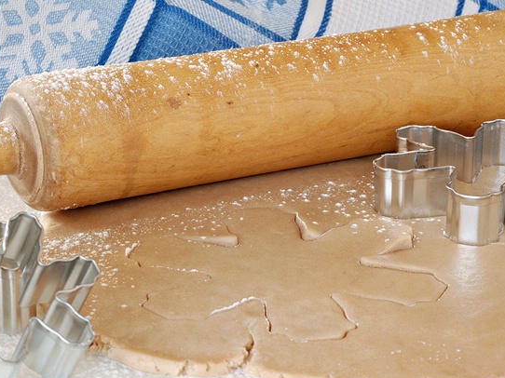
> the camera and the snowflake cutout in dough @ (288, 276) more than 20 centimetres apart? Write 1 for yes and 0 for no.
1
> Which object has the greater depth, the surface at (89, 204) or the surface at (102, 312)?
the surface at (89, 204)
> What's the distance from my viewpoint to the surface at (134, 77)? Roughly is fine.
50 centimetres
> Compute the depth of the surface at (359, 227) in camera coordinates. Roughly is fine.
48 centimetres
